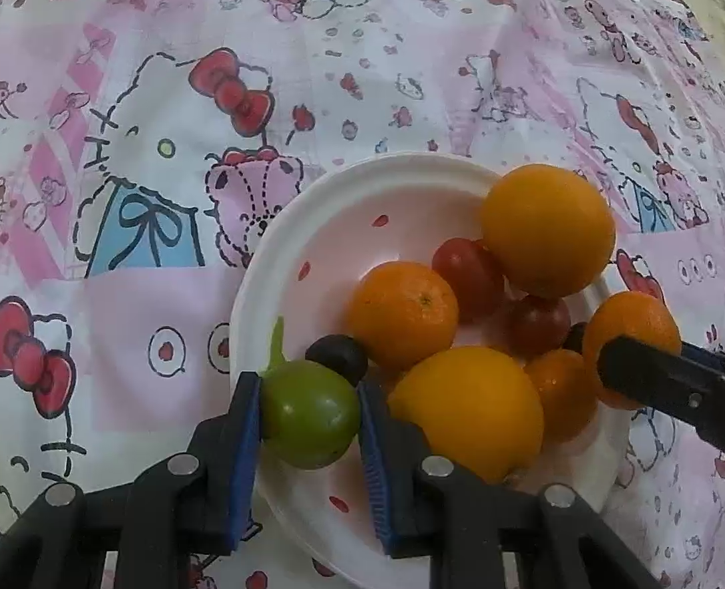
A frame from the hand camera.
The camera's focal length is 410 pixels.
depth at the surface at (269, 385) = 11.4 cm
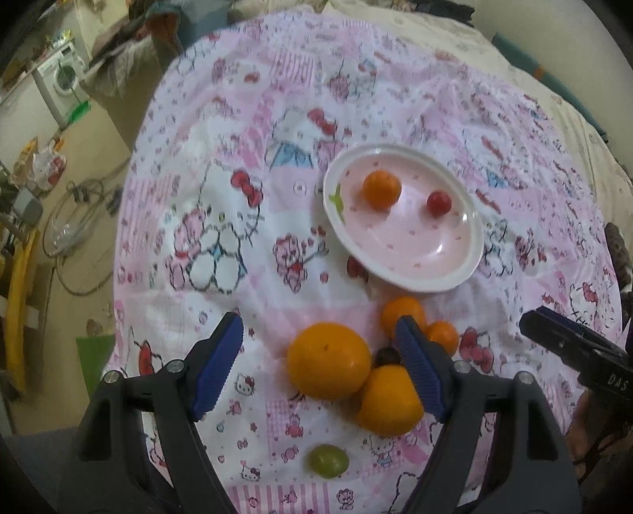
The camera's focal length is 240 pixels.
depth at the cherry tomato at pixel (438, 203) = 26.3 cm
